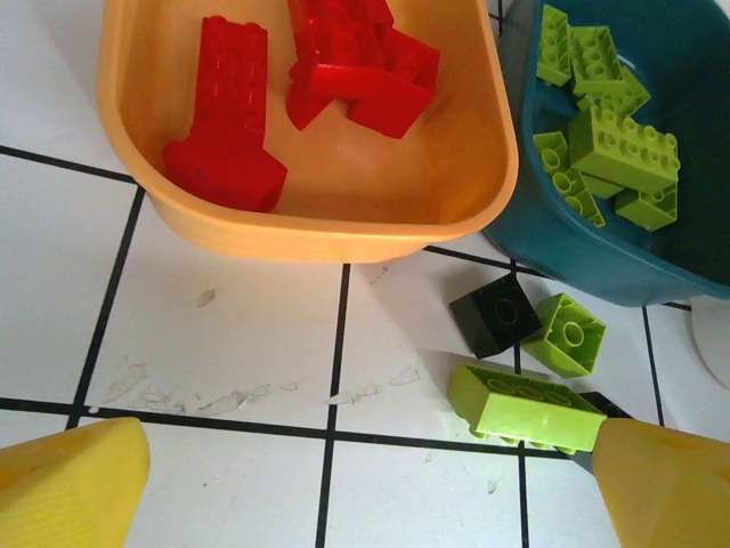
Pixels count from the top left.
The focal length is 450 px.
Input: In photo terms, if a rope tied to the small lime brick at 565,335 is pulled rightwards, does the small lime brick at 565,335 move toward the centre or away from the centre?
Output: away from the centre
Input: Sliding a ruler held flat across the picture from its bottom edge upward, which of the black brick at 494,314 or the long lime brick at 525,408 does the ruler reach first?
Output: the long lime brick
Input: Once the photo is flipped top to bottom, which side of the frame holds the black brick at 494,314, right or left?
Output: right
